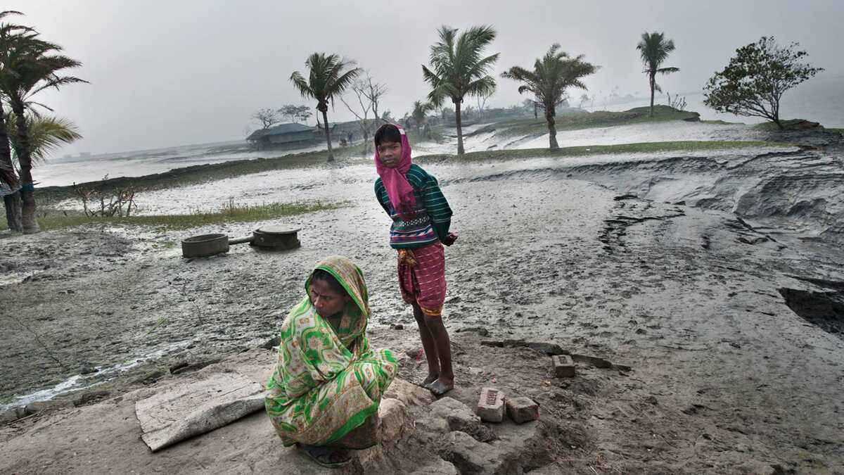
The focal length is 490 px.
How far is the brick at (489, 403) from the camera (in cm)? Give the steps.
Edge pixels: (490, 387), (490, 422)
Actual size ≈ 22.0 cm
Apparent size = 422 - 387 = 35 px
Distance from the camera = focal length · actual size / apparent size = 490 · 22.0 / 35 = 308.0 cm
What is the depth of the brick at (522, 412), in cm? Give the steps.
Edge pixels: (505, 410), (539, 410)
Actual size ≈ 20.7 cm
Apparent size = 539 - 505 = 34 px
Distance from the camera = focal length · actual size / apparent size = 490 · 20.7 / 34 = 298.3 cm
